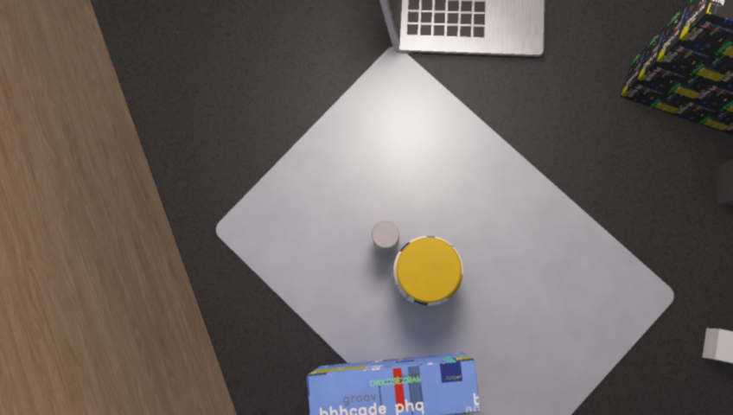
the point at [452, 35] distance from lens (centimeters):
102
distance the box near [396, 386] to the jar near [428, 271] (centimeters):
15
farther target (the point at [11, 210], the box near [396, 386]):
point at [11, 210]
the jar near [428, 271] camera distance (centimeters):
89
